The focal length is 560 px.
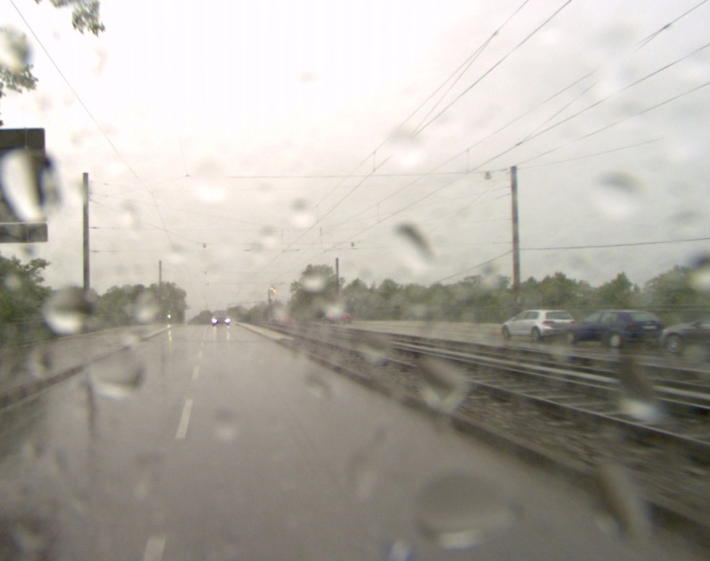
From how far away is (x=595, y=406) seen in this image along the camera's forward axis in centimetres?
937

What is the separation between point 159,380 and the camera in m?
12.7

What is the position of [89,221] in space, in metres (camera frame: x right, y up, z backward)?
(-18.86, 4.25, -36.75)

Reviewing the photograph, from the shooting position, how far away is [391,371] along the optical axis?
13.5 m

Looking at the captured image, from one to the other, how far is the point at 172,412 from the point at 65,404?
7.85 feet

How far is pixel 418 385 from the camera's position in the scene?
11301mm

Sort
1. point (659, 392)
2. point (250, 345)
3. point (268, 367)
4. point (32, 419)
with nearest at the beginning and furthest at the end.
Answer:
point (32, 419), point (659, 392), point (268, 367), point (250, 345)

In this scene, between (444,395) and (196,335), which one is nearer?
(444,395)

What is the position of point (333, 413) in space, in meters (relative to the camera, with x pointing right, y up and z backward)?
(-0.42, -2.04, -8.68)

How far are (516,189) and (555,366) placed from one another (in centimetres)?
3079

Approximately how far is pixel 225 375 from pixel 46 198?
6.69m

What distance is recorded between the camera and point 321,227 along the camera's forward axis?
134ft

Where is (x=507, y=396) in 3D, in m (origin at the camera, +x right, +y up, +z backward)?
(2.48, -2.06, -10.58)

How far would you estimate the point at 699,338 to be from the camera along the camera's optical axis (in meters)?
20.0

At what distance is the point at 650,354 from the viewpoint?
2332 centimetres

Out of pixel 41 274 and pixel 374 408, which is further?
pixel 41 274

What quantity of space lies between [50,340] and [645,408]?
85.3 ft

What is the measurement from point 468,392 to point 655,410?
2650 mm

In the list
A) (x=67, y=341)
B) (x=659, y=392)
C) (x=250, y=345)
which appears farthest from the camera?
(x=67, y=341)

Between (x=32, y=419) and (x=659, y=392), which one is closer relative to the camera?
(x=32, y=419)

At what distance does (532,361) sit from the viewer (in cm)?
1649

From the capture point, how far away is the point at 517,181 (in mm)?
44221

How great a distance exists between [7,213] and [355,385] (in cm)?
1009
